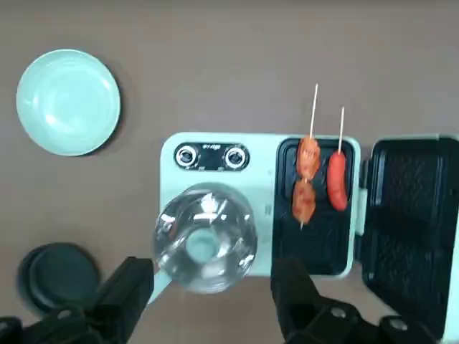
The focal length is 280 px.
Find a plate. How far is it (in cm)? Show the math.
Position in the image: (67, 96)
Edge pixels: (68, 49), (68, 155)
Apparent span = 155 − 49 = 106 px
True span ≈ 20.1 cm
Depth = focal length × true span ÷ apparent span = 280 × 20.1 ÷ 106 = 53.1 cm
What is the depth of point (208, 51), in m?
0.530
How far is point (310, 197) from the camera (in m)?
0.483
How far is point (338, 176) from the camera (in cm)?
47.7
